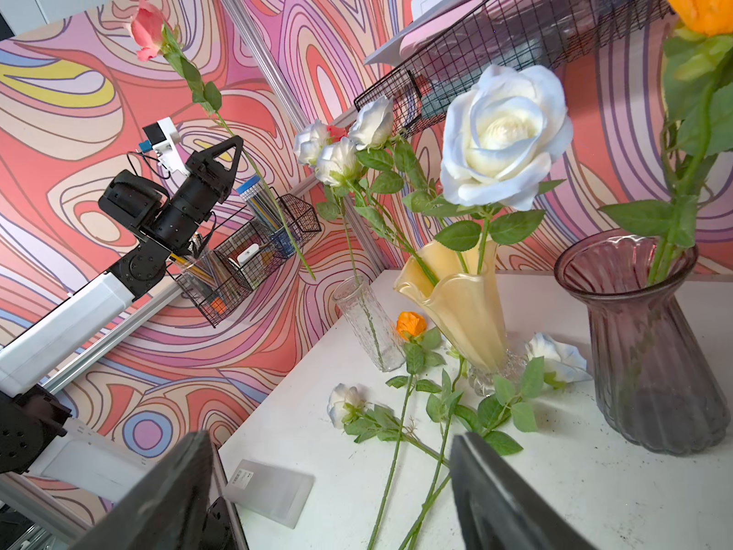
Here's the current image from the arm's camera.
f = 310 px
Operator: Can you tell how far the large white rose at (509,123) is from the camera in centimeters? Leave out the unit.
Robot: 19.0
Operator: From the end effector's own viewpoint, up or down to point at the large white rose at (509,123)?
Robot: up
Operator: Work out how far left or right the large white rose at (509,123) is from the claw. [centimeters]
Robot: right 10.5
